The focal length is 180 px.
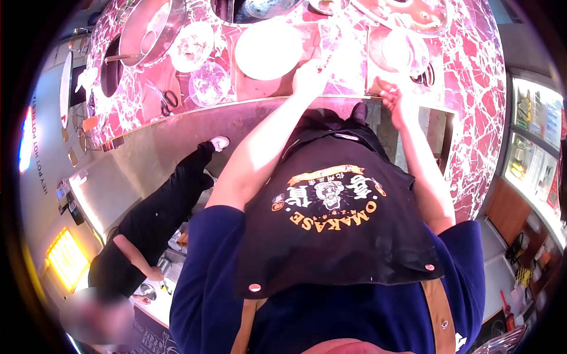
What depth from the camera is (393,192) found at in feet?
0.81

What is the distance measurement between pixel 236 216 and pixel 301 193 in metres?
0.10

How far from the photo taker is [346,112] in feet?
3.97

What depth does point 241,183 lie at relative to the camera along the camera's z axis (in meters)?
0.31

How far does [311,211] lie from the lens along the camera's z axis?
0.769ft

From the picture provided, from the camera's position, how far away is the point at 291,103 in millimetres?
370

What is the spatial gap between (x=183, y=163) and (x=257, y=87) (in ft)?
2.99

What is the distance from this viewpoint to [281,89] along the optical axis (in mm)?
480

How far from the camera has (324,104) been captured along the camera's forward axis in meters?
1.20

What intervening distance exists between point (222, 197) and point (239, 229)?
0.08 metres

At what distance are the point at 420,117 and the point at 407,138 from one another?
1.17 meters

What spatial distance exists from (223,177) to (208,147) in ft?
3.99

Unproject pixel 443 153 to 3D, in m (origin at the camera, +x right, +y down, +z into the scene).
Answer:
(0.564, -0.103, 0.531)

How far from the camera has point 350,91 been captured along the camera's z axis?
1.531 feet

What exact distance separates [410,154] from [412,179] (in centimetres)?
6.4

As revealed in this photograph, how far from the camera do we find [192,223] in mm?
260

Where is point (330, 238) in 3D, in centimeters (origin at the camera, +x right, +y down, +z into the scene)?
(3.7, 6.6, 19.7)

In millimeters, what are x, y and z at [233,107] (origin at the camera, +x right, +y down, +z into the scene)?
(-501, -562, 1263)
